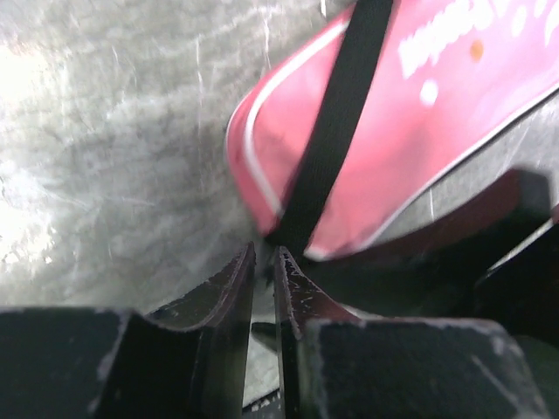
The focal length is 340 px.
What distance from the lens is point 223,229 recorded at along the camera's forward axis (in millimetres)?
161

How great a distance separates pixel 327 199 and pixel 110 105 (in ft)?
0.306

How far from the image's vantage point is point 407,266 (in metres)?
0.132

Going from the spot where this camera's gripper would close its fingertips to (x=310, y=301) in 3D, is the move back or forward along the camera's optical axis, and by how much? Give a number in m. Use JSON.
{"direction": "back", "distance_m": 0.064}

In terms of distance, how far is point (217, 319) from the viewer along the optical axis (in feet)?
0.234

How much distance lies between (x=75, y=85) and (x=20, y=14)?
24 mm

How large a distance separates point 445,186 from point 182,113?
187mm

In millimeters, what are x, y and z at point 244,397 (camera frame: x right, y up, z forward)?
(-18, -103, 188)

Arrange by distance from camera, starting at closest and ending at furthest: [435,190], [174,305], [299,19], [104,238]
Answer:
[174,305] → [104,238] → [299,19] → [435,190]

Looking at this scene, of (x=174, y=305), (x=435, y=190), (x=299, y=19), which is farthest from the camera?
(x=435, y=190)

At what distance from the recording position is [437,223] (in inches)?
5.07

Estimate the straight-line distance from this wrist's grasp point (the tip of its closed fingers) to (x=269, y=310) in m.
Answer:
0.051

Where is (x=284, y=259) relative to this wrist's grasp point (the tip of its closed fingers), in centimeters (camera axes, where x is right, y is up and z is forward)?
(0.8, 0.1, -2.8)

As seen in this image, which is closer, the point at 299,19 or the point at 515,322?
the point at 515,322

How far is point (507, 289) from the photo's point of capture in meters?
0.106

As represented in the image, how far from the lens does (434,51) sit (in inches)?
6.58

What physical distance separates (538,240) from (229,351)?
9.6 centimetres

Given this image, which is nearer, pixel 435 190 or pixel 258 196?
pixel 258 196

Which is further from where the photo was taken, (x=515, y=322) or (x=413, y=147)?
(x=413, y=147)

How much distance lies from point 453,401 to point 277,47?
157 millimetres

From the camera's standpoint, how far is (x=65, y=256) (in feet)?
0.427

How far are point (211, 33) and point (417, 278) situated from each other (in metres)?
0.130

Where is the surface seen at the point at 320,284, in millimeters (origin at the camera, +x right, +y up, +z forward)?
(20, -35, 164)

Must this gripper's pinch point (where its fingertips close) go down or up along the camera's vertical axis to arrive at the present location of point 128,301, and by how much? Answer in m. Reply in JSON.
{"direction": "down", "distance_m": 0.021}

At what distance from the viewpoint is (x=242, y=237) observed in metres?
0.168

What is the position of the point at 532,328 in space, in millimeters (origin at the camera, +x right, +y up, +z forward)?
(68, -31, 90)

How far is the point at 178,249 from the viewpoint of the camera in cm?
15.3
